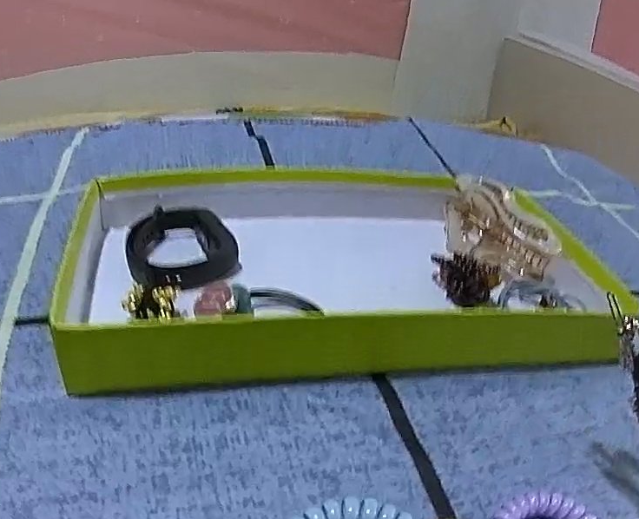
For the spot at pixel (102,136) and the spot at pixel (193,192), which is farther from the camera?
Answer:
the spot at pixel (102,136)
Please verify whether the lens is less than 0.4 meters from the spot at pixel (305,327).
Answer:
yes
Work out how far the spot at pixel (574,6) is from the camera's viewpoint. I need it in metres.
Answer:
1.197 meters
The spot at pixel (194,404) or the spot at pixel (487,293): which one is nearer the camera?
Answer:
the spot at pixel (194,404)
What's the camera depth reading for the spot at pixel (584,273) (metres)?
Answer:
0.291 meters
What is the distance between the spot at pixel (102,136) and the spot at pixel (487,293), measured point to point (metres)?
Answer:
0.361 meters
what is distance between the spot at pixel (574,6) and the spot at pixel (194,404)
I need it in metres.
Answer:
1.453 meters
